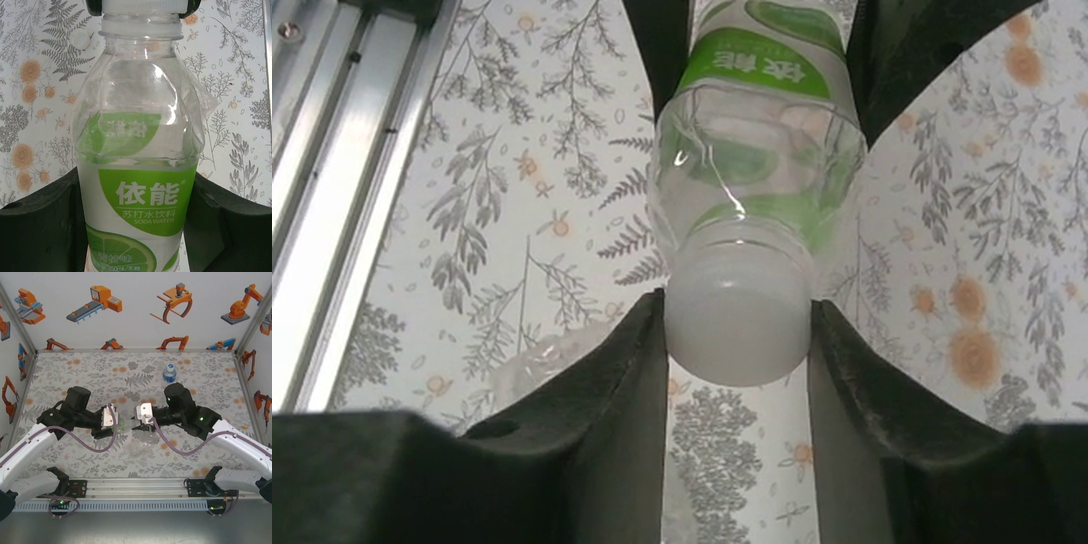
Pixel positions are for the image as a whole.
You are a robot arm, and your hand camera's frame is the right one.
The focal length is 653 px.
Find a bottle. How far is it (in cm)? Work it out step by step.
Position in the image: (756, 142)
Edges: (650, 161), (837, 215)
Apparent size = √((837 − 650)² + (215 − 161)²) = 195 px
True size ≈ 5.2 cm
Depth = focal length × true size ÷ apparent size = 653 × 5.2 ÷ 195 = 17.4 cm
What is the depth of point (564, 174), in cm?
39.2
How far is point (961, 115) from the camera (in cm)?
51.3
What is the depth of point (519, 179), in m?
0.38
